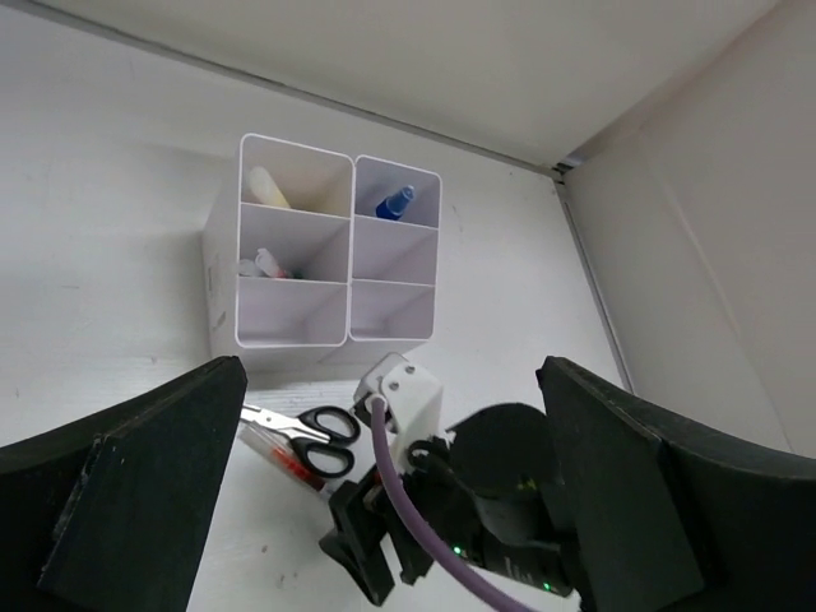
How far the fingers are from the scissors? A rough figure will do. roughly 316 millimeters
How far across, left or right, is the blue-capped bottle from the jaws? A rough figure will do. 11 millimeters left
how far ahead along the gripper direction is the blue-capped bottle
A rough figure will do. roughly 282 millimeters
